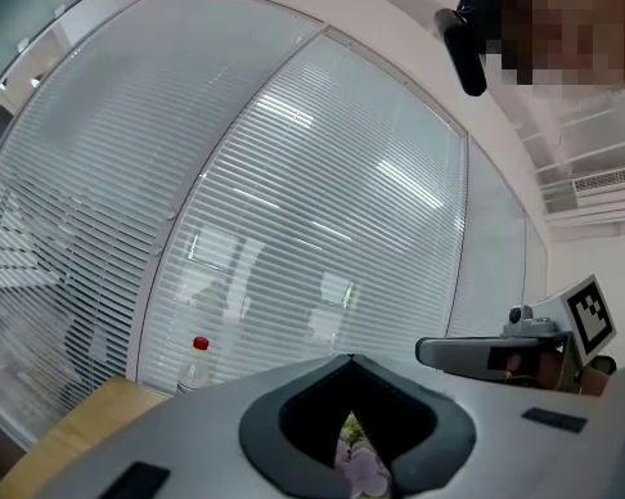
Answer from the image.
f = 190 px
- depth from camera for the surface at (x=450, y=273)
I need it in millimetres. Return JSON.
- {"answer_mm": 723}
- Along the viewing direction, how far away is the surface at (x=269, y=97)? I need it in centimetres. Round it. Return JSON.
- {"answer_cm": 59}
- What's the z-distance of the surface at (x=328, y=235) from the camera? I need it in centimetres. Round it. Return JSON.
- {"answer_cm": 59}
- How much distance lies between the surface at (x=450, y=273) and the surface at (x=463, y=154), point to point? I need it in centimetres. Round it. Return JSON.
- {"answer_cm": 75}
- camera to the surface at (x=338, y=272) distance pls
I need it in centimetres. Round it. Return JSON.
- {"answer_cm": 59}
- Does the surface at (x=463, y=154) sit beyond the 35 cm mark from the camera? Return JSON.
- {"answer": true}
